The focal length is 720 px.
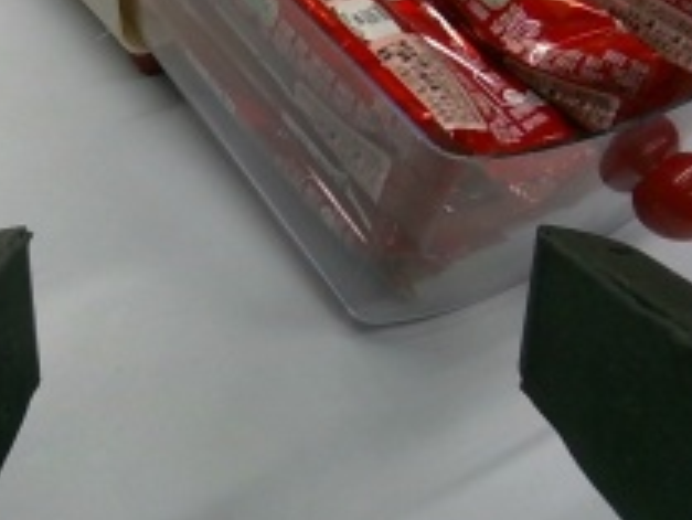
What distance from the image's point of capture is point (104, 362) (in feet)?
0.49

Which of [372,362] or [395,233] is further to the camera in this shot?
[372,362]

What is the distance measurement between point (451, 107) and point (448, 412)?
0.202 feet

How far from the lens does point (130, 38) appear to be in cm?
19.3

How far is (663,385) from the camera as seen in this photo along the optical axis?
8.1cm

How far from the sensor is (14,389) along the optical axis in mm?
88

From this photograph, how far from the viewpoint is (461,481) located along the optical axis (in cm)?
14.3

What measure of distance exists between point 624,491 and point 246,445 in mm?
74

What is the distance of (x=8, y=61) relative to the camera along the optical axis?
0.22 metres

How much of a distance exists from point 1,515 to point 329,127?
94mm

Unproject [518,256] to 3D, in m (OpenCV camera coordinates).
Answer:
(0.035, -0.001, 0.157)

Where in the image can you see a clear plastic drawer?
(518, 233)

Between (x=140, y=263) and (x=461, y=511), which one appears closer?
(x=461, y=511)

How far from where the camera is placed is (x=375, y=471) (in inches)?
5.57

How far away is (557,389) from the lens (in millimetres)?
99

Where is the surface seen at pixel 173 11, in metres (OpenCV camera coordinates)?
(-0.041, -0.060, 0.167)

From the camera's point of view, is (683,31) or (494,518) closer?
(494,518)

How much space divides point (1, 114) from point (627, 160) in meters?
0.17
